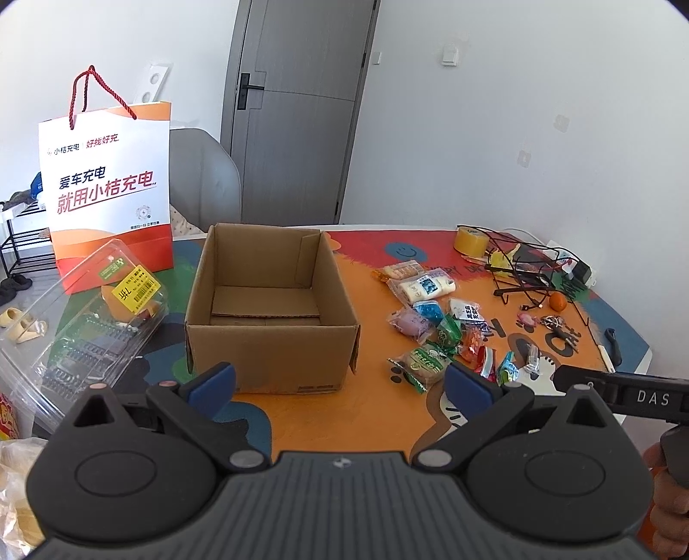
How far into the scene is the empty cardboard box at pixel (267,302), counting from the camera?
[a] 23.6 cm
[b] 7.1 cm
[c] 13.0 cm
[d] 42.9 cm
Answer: d
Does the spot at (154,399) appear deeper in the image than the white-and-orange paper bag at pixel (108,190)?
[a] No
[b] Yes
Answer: a
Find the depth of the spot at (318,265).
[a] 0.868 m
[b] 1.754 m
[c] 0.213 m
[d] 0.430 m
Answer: d
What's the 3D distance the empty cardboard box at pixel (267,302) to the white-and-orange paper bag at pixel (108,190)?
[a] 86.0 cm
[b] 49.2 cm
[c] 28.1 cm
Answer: c
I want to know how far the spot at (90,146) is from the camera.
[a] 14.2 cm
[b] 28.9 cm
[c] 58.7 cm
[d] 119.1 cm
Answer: b
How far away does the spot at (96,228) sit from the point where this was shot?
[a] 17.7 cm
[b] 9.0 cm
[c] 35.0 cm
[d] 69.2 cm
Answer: c
